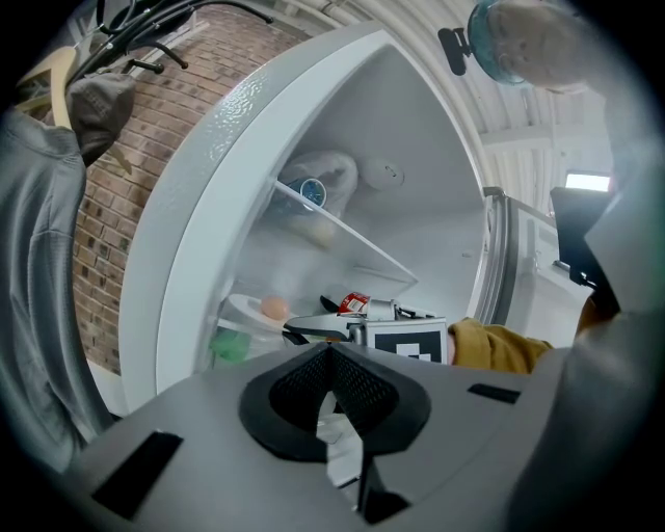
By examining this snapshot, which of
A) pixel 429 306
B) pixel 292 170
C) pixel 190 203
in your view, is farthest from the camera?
pixel 429 306

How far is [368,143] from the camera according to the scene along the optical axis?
0.933 ft

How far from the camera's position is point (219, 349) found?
0.294m

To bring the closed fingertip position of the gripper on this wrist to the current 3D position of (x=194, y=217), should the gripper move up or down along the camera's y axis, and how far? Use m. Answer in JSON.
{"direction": "up", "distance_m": 0.072}

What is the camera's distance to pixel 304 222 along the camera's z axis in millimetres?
397

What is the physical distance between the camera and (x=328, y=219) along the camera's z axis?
0.776 feet

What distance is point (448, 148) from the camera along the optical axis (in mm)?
214

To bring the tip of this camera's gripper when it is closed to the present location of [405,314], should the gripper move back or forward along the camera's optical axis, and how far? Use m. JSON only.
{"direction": "forward", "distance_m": 0.062}

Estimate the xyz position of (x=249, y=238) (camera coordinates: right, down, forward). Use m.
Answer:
(-0.234, -0.080, 0.417)

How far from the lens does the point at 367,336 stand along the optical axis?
0.099 meters

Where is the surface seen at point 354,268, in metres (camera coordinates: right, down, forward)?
(0.090, 0.009, 0.601)

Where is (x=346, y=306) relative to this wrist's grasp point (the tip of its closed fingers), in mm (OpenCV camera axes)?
(32, 54, 306)

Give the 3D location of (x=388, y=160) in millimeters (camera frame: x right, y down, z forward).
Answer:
(129, -242, 308)

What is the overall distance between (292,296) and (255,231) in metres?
0.238

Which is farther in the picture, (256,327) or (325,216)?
(325,216)

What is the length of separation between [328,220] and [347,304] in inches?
9.94

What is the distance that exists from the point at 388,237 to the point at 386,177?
0.225 m

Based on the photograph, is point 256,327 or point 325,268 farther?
point 325,268

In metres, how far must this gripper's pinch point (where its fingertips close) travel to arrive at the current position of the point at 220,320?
0.170

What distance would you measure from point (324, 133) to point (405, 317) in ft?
1.273

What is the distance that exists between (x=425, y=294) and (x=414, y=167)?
0.310m

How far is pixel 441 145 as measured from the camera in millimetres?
218

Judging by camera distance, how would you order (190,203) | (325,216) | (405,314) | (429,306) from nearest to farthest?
(190,203), (405,314), (325,216), (429,306)

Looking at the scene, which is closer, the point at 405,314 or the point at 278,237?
the point at 405,314

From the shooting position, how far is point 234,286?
0.403 m

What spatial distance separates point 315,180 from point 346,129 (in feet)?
0.462

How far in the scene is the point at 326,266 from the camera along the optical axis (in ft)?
1.843
